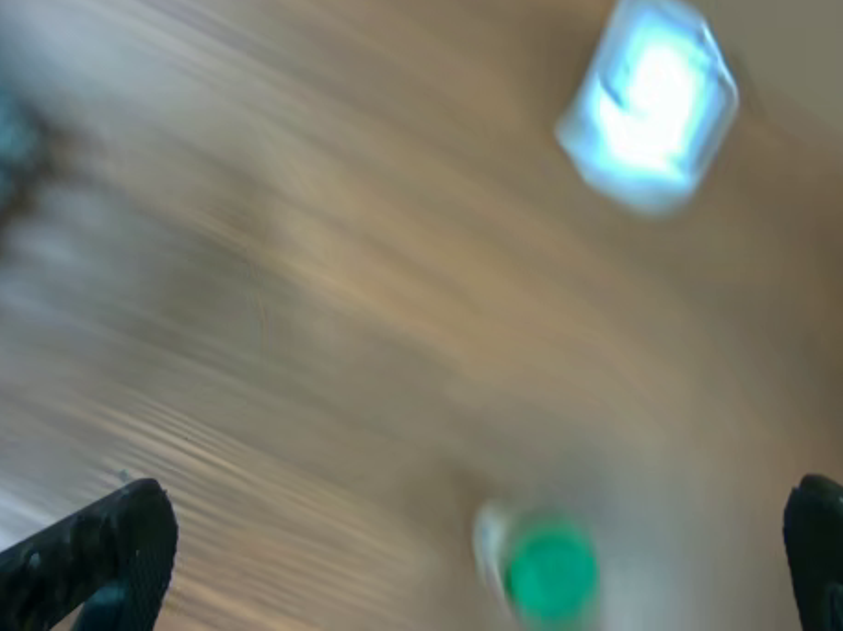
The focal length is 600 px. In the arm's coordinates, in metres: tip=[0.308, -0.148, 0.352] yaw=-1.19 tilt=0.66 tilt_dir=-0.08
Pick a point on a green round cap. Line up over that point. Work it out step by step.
Green round cap: pixel (549, 576)
Spot straight below the gripper: (319, 402)
Gap right in the picture ≈ 0.149 m
Gap up in the picture ≈ -0.112 m
Picture right, in the arm's axes = (cos(yaw), sin(yaw)) = (cos(-1.19), sin(-1.19)) = (0.372, -0.928)
Picture up, in the arm's axes = (-sin(yaw), cos(yaw)) = (0.928, 0.372)
Move = gap right × picture right + gap up × picture up = 0.149 × (0.372, -0.928) + (-0.112) × (0.928, 0.372) = (-0.049, -0.180) m
Target = tip + move = (0.308, -0.148) + (-0.049, -0.180) = (0.259, -0.328) m
Length of the move = √((-0.049)² + (-0.180)²) = 0.187 m
Already lined up (within 0.02 m)? 0.187 ≥ 0.02, so no
